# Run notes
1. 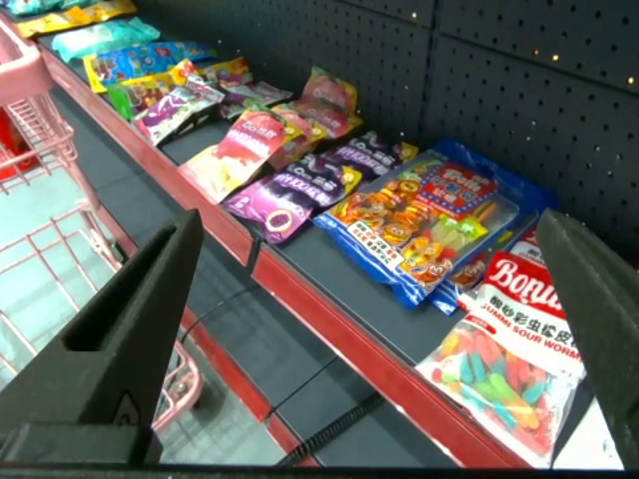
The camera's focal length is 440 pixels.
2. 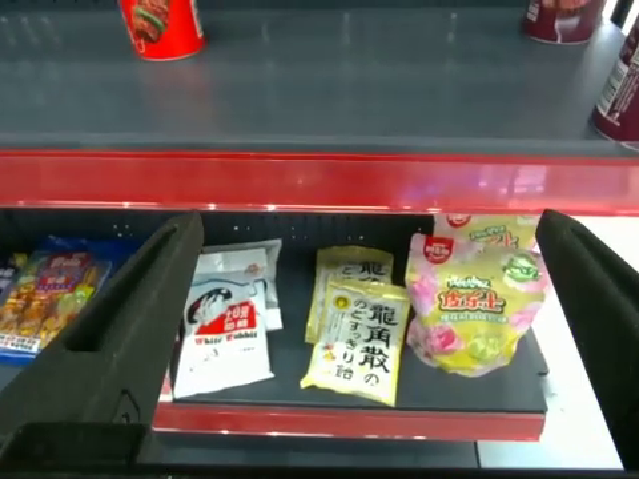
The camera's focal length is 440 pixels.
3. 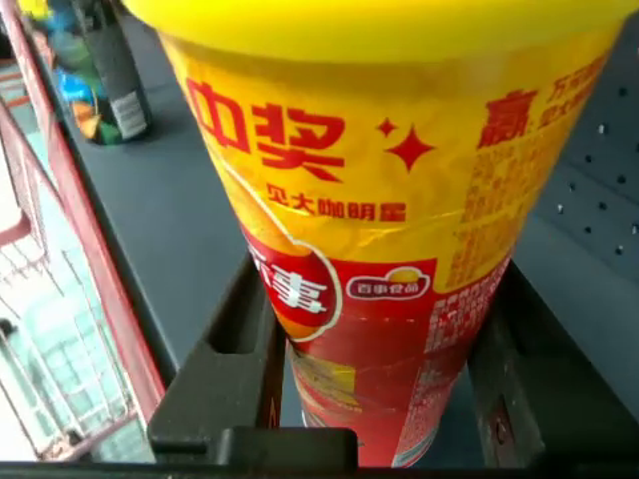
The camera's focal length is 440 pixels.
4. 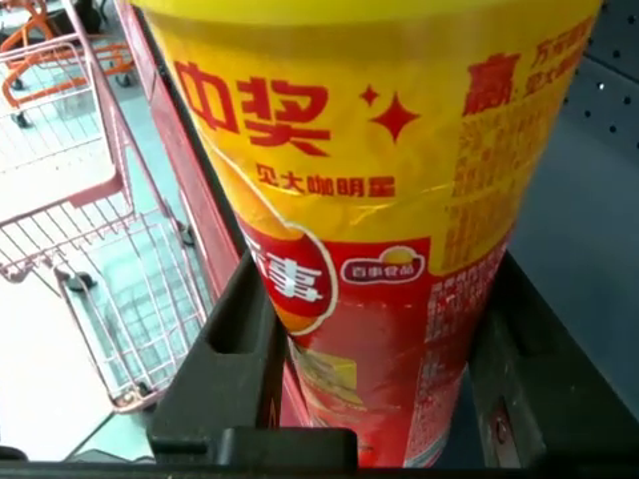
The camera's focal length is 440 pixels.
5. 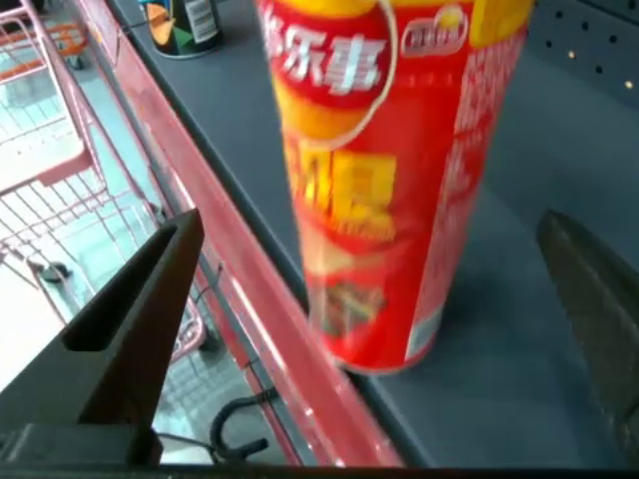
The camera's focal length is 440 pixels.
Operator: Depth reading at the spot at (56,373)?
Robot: 7.4 centimeters
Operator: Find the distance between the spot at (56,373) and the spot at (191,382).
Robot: 118.8 centimeters
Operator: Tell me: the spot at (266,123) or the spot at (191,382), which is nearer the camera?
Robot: the spot at (266,123)
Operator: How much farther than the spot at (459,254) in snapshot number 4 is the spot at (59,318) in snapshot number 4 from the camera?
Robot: 135.7 centimeters
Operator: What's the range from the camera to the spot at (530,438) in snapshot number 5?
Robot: 18.6 centimeters
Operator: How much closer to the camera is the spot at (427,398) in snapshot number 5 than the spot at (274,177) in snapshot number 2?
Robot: 8.5 centimeters
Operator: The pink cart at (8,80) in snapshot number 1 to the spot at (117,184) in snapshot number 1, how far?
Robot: 94.0 centimeters
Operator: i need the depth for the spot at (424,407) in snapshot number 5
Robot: 19.5 centimeters
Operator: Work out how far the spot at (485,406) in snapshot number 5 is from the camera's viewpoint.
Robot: 19.5 centimeters
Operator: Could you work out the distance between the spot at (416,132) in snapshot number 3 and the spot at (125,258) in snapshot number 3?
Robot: 30.5 centimeters
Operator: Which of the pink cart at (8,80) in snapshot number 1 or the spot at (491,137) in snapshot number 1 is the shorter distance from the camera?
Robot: the pink cart at (8,80) in snapshot number 1
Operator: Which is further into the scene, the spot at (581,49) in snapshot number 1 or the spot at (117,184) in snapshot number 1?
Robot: the spot at (117,184) in snapshot number 1
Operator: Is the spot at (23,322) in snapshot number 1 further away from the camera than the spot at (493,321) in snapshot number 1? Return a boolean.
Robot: true
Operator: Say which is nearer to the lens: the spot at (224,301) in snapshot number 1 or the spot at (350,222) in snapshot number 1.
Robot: the spot at (350,222) in snapshot number 1
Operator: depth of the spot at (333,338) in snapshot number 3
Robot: 8.4 centimeters
